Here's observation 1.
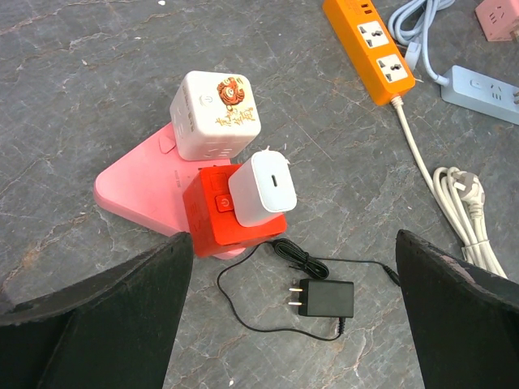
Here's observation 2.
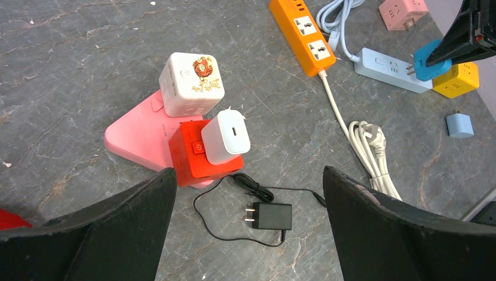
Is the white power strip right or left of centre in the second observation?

right

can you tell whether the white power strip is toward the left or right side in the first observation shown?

right

